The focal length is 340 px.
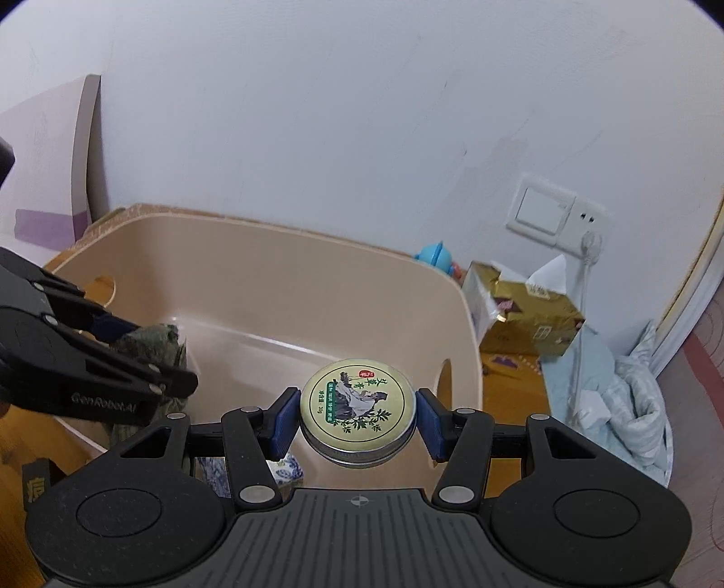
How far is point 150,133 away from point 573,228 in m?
0.73

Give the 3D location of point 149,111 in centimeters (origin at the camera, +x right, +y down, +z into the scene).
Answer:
(-37.7, -36.9, 43.0)

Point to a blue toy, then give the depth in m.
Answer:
(437, 256), 0.398 m

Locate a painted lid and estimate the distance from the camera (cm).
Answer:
(358, 403), 13.1 cm

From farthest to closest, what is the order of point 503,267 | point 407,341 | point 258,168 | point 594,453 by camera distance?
point 258,168 > point 503,267 > point 407,341 > point 594,453

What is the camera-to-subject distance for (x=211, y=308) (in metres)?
0.31

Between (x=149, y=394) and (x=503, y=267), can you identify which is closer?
(x=149, y=394)

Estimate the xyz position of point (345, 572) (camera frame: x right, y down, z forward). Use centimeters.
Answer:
(-0.2, 3.7, 3.9)

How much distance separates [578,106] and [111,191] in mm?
860

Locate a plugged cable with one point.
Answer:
[590, 246]

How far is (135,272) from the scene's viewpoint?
267 mm

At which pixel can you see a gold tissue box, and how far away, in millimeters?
(525, 312), 330 millimeters

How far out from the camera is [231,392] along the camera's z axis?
0.27 metres

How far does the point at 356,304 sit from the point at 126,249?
0.22 m

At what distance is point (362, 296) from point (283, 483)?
6.16 inches

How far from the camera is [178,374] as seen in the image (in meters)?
0.18

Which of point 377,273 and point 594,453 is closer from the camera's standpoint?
point 594,453

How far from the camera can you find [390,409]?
0.13 metres

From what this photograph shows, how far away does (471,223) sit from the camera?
0.46m

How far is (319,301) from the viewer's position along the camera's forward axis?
11.31 inches

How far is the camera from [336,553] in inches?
1.69
